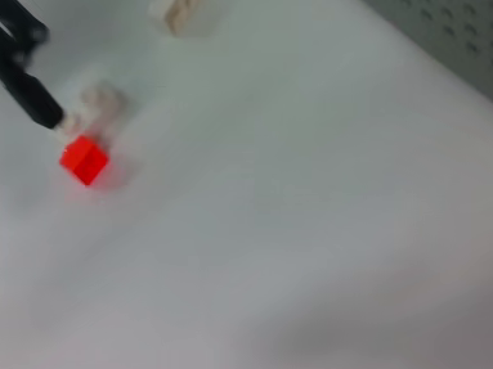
Looking at the picture, what's the actual width of the red block at column 84, row 157 (centimetres)?
1.8cm
How far into the scene is the red block at column 84, row 157, counting from the camera (centimetres)?
32.3cm
